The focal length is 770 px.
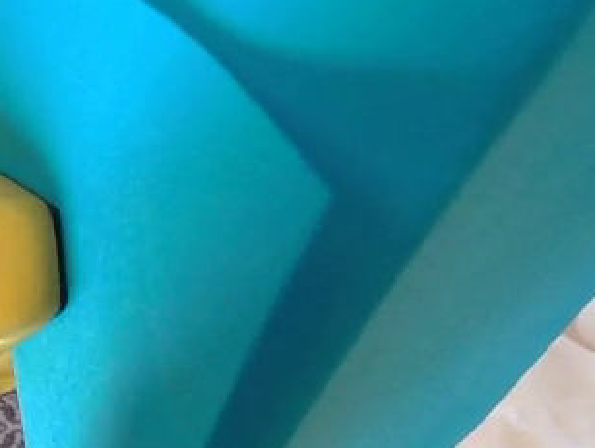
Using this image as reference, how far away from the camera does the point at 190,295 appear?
2.96 inches

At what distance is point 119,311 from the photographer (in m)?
0.08

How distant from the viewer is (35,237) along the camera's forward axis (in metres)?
0.09

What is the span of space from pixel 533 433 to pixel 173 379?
0.623 feet

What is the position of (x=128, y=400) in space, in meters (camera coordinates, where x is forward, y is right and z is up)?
(0.085, -0.019, -0.020)

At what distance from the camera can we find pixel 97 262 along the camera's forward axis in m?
0.09

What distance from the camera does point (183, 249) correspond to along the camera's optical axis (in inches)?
2.95

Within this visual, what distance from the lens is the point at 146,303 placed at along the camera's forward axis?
80 mm

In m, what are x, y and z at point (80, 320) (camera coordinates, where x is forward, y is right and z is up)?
(0.089, -0.026, -0.012)

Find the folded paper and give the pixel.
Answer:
[378,109]

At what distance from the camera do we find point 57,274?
0.09m

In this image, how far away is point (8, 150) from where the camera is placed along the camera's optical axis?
9.4 centimetres
